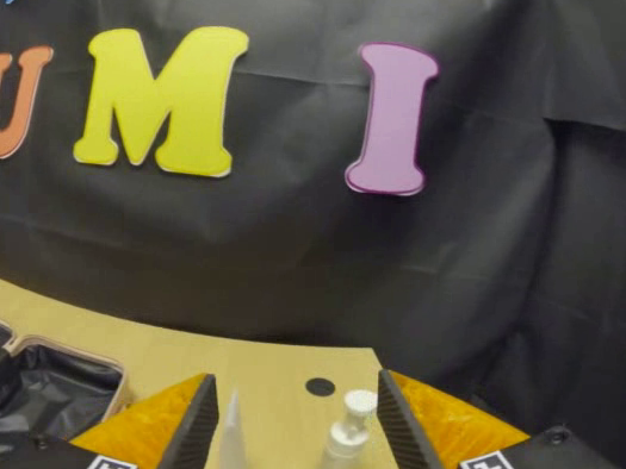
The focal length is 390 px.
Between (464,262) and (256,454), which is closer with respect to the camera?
(256,454)

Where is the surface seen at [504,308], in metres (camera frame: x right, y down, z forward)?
(0.472, 0.203, 0.865)

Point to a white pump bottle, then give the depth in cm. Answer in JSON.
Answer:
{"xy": [344, 448], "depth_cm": 37.3}

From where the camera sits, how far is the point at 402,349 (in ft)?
2.82

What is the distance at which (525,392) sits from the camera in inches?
31.65

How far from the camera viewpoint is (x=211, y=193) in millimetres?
729

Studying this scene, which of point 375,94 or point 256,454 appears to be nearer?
point 256,454

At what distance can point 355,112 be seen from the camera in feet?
2.28

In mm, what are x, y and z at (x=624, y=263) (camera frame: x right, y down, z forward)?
(642, 64, 616)

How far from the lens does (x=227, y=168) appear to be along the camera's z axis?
72.2 centimetres

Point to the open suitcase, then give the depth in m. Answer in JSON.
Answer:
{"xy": [10, 388], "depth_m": 0.447}

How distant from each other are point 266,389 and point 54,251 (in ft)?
1.88

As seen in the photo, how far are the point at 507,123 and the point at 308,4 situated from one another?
0.49 metres

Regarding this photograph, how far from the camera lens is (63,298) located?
77.7 cm

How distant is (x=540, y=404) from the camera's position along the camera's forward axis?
2.448 ft

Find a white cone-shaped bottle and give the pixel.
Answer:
[231, 454]

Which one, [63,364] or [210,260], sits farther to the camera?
[210,260]

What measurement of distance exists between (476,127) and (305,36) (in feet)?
1.30

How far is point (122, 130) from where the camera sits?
678 mm

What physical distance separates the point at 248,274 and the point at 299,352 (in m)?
0.22
